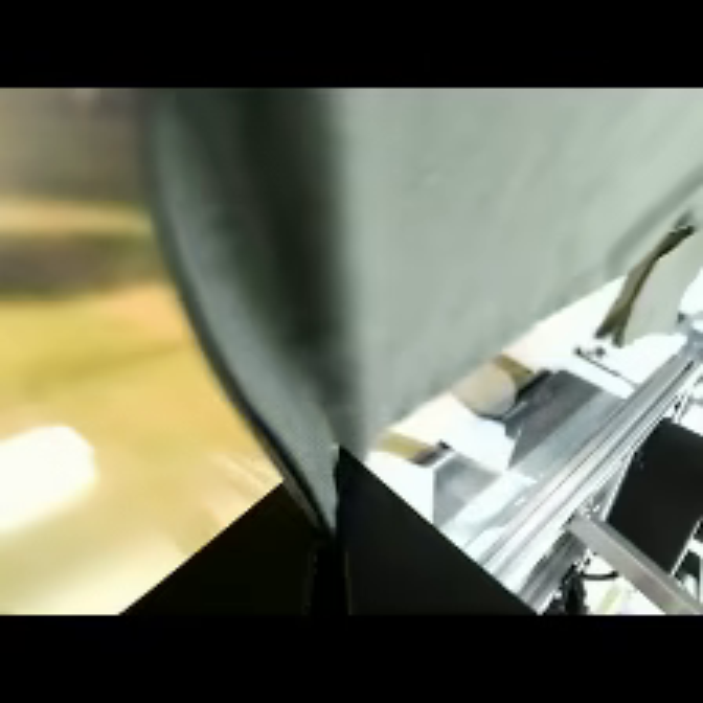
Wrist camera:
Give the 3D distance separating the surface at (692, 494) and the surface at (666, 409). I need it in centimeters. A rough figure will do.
The distance is about 8 centimeters.
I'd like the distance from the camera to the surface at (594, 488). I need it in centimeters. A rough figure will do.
60 centimeters.
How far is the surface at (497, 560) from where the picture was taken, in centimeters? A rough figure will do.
Roughly 51 centimeters from the viewpoint.
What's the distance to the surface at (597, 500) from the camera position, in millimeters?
641 millimeters, roughly.
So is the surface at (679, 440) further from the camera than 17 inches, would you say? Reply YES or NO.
YES
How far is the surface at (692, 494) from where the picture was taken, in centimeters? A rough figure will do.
I'd say 66 centimeters.
